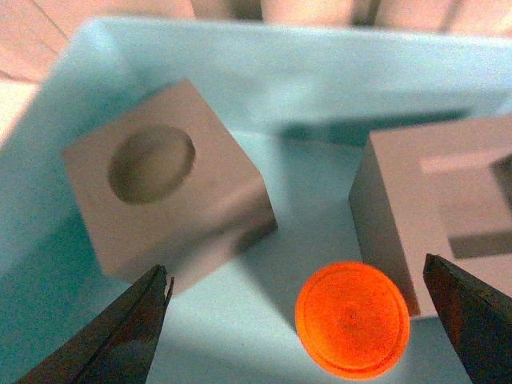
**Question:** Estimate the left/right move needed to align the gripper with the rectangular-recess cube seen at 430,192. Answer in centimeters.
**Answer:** right 7.3cm

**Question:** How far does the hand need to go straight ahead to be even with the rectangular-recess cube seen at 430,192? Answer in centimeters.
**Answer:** approx. 5.3cm

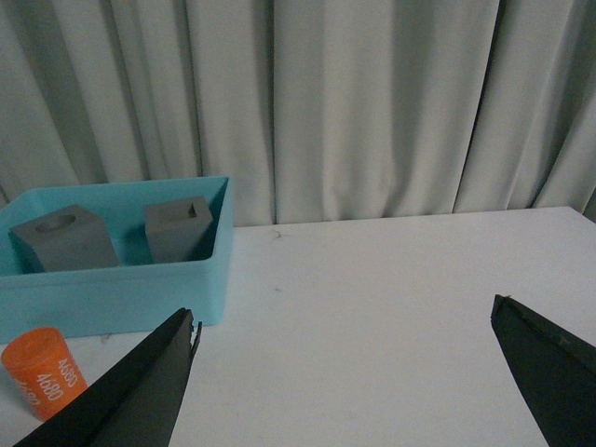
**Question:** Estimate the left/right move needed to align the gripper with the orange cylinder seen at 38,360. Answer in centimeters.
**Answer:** left 23.1cm

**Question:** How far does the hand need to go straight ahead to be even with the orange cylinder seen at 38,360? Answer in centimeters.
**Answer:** approx. 13.8cm

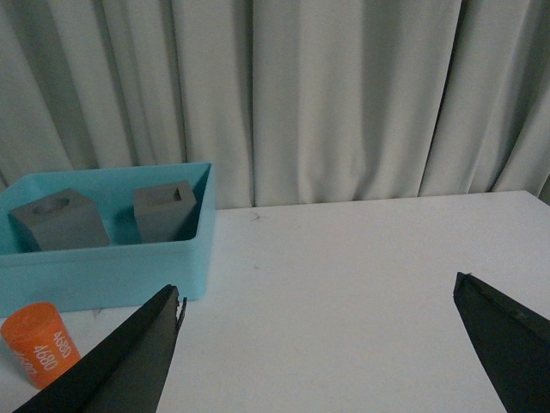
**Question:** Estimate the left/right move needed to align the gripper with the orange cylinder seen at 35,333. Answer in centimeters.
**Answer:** left 23.0cm

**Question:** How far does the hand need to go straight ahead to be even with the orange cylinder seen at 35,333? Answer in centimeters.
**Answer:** approx. 13.8cm

